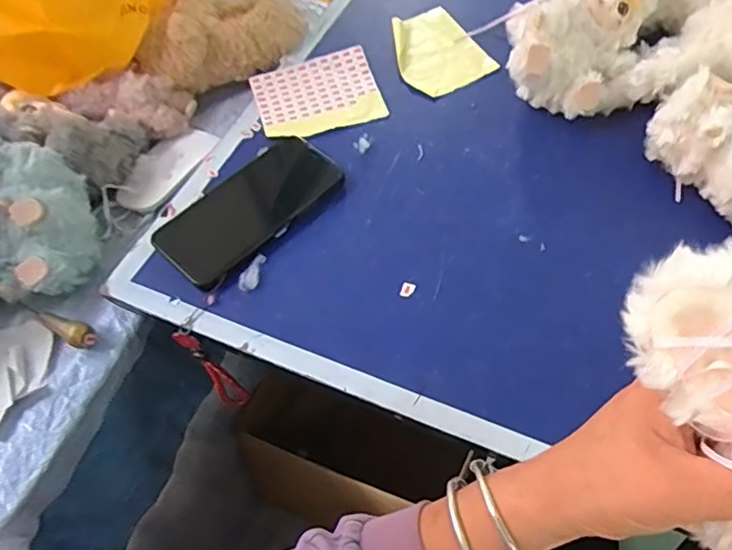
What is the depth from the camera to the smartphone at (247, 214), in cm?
53.3
